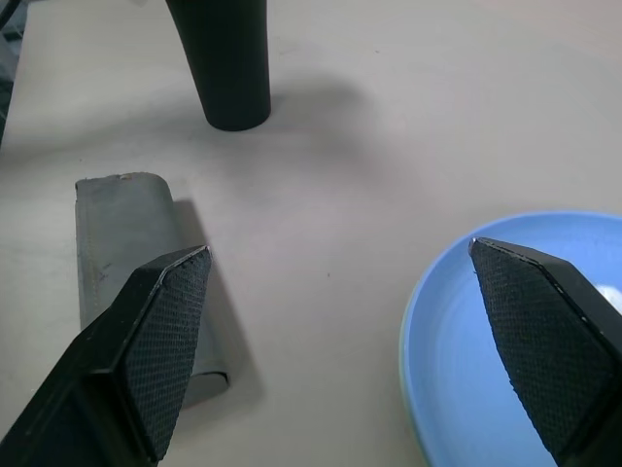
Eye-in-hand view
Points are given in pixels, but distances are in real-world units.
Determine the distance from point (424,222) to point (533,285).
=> It comes to 17.2 centimeters.
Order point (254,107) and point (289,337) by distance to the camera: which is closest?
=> It's point (289,337).
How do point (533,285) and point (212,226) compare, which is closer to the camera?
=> That would be point (533,285).
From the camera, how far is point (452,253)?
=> Close to 19.6 centimeters.
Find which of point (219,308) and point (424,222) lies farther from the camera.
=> Point (424,222) is further.
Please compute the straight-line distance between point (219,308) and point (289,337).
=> Estimated: 4.3 centimeters.
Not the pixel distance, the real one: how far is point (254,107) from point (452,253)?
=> Looks like 20.6 centimeters.
